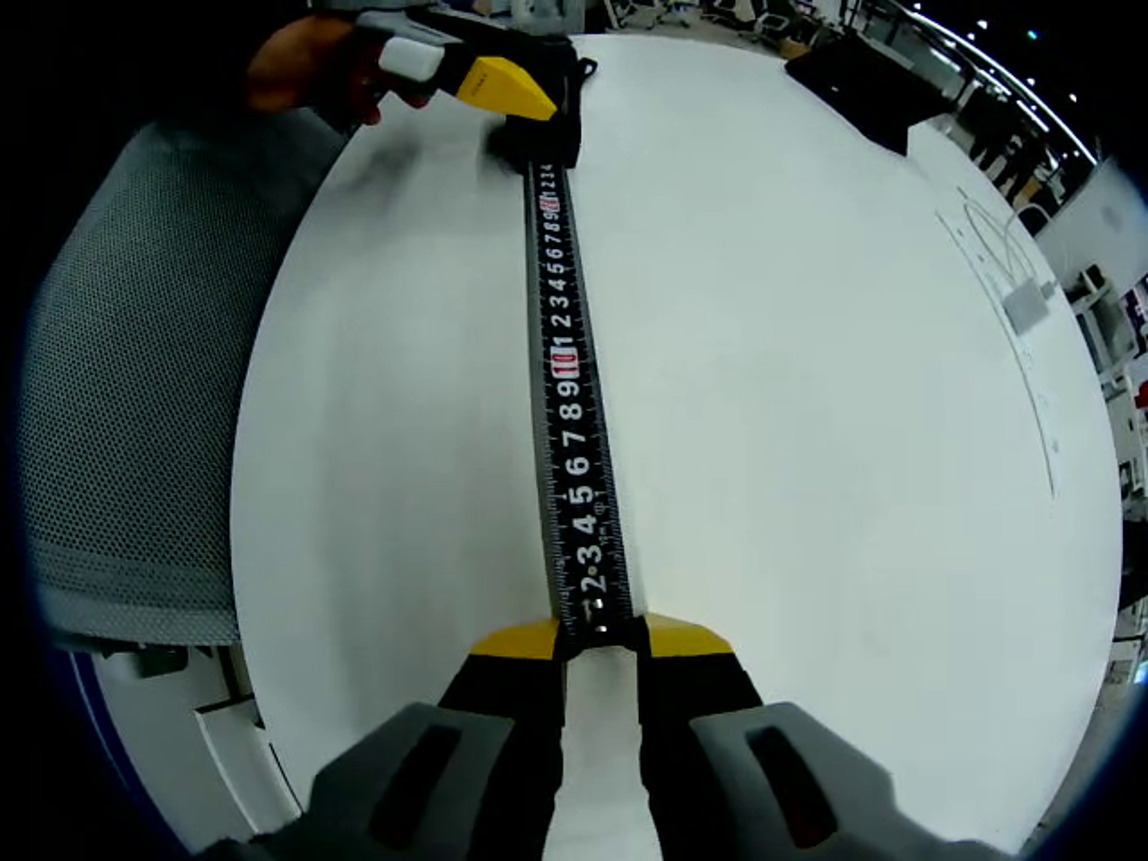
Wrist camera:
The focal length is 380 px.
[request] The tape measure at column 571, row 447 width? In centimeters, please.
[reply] 2.3 cm
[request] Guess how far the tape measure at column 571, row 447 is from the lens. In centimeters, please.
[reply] 12.8 cm
